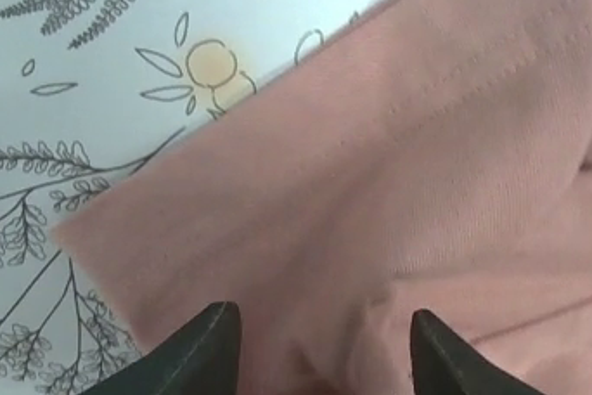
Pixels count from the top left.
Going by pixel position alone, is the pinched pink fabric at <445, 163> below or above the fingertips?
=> In the image, the pinched pink fabric at <445, 163> is above the fingertips.
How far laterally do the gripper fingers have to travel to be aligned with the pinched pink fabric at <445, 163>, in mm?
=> Roughly 29 mm to the right for the pinched pink fabric at <445, 163>.
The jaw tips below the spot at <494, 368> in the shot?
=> No.
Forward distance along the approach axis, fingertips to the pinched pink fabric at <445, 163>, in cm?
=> Around 3.2 cm to go.
